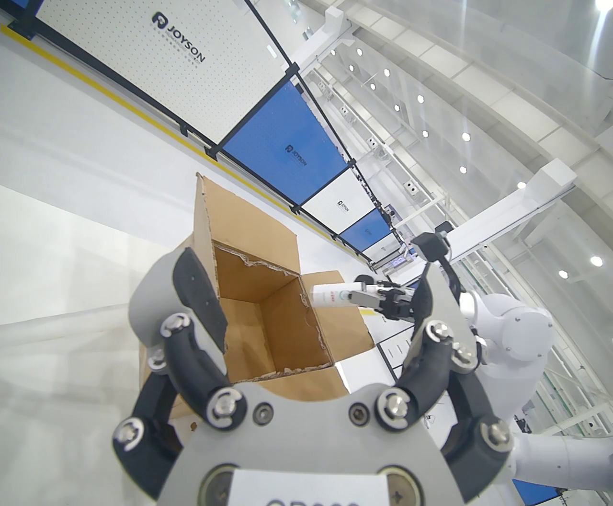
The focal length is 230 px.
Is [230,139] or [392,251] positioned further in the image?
[392,251]

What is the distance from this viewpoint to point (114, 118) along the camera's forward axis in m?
1.471

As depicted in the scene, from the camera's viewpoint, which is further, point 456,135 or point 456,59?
point 456,135

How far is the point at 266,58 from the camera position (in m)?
1.806

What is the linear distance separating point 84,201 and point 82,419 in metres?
1.144

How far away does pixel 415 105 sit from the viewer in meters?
5.651

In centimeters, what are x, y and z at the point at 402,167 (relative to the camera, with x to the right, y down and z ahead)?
(256.4, -237.6, 628.7)

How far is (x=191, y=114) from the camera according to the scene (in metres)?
1.926

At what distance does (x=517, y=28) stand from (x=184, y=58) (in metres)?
4.706

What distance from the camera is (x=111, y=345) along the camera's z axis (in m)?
0.328

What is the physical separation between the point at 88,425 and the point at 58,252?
25.8 centimetres

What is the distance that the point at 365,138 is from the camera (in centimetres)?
616.4

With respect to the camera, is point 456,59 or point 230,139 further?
point 456,59

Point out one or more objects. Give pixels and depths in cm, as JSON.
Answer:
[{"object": "box", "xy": [258, 293], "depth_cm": 59.7}]

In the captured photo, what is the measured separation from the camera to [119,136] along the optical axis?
1420 mm

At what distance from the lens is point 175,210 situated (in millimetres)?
1453

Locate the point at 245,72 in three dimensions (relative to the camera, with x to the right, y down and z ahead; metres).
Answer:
(-0.541, -1.503, 1.827)

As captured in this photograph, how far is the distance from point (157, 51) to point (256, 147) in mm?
1084
